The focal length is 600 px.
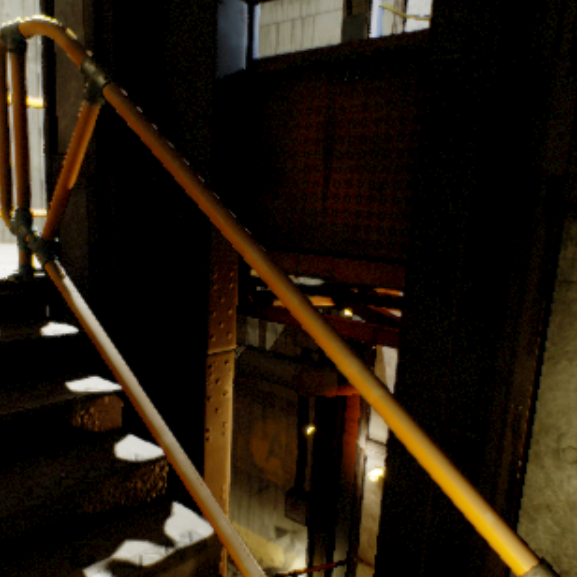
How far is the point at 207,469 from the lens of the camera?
3641 mm

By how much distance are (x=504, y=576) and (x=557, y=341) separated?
2.74 feet

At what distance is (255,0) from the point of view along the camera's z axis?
3.62 metres

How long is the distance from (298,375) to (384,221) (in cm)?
739

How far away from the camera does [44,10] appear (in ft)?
12.0

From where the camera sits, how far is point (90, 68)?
2.71m

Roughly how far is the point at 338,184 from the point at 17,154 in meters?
1.74

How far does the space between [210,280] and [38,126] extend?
7.68 m

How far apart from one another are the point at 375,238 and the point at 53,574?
213 centimetres

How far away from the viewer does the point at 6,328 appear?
318 centimetres

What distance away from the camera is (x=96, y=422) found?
2957 mm

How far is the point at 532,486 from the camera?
79.8 inches

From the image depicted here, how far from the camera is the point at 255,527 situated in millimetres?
12372

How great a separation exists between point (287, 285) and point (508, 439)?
2.95 feet

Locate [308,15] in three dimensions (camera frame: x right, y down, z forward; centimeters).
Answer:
(29, -456, 1066)

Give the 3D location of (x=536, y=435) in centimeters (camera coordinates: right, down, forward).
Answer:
(82, 50, 201)

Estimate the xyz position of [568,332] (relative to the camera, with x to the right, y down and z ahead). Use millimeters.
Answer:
(871, 148, 1935)

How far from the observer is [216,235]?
11.3 ft
